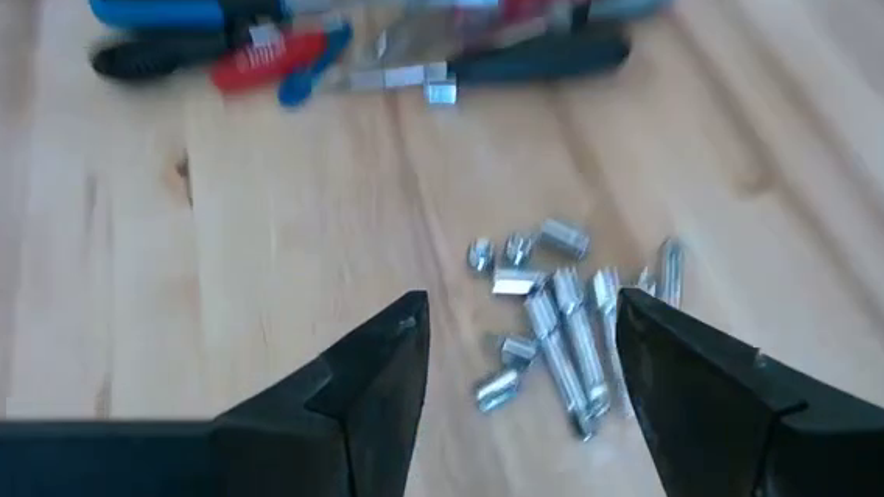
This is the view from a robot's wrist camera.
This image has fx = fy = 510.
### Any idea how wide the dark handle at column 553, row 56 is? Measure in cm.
About 2.6 cm across.

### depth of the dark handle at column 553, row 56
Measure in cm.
It's roughly 31.4 cm from the lens.

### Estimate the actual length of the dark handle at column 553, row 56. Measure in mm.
113 mm, roughly.

